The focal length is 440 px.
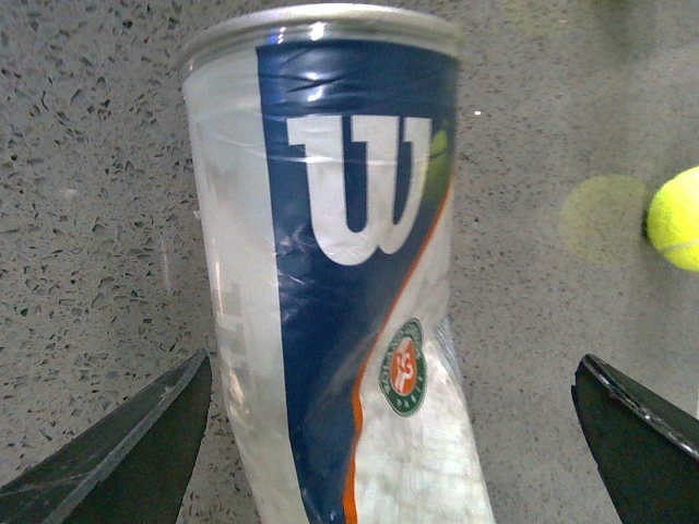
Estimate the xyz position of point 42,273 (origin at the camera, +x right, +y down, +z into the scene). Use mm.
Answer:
(-84, 2, 117)

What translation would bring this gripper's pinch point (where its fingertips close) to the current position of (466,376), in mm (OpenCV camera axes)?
(49, 31, 111)

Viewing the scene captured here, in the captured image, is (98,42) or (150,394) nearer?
(150,394)

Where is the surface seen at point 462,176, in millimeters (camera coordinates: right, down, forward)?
(52, -42, 201)

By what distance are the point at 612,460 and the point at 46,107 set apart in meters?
0.16

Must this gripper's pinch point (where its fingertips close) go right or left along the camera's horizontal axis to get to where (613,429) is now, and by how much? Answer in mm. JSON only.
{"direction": "right", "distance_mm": 45}

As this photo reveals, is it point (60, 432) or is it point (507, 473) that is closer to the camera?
point (60, 432)

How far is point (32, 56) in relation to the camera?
112mm

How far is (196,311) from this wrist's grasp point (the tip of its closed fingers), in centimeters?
6.9

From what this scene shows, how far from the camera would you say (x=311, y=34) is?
7.4 centimetres

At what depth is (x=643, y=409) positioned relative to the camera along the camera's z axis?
7.9 centimetres

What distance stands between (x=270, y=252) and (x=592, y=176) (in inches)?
9.76

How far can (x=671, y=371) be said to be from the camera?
0.34 metres

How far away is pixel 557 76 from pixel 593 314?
0.476 ft

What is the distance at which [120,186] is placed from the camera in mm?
125

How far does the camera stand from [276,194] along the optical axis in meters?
0.08

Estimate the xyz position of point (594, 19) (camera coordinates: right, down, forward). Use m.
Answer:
(0.145, -0.147, 0.255)

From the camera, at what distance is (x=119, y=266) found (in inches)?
4.98

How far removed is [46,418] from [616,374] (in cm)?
14.5

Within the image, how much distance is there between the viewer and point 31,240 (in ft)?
0.38

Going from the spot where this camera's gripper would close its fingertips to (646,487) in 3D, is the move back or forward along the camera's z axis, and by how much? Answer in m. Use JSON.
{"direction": "back", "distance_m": 0.022}

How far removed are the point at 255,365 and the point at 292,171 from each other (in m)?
0.04

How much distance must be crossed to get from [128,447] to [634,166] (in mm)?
331

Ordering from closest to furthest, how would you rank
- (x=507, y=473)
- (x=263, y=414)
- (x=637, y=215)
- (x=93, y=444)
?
(x=93, y=444) → (x=263, y=414) → (x=507, y=473) → (x=637, y=215)

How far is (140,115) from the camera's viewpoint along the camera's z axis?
0.13m

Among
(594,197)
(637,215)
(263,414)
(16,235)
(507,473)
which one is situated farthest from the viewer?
(637,215)

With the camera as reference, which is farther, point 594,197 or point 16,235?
point 594,197
